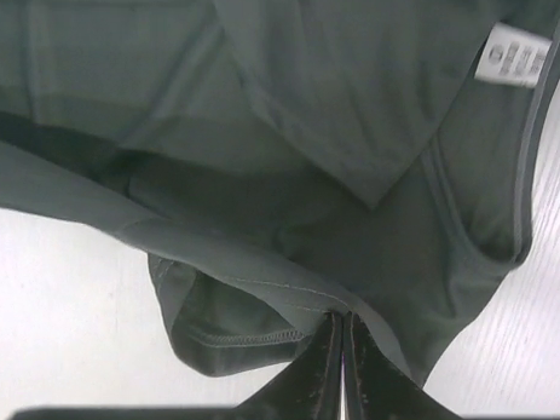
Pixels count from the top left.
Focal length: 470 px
How wide do my fingers need to spread to hold the pale neck label at (513, 61)? In centimetres, please.
3.1
the depth at the grey cloth at (298, 143)? In centimetres, please.
27.7
Can you estimate how far the grey cloth at (298, 143) is from the pale neck label at (513, 61)? In centimetres, please.
12.3
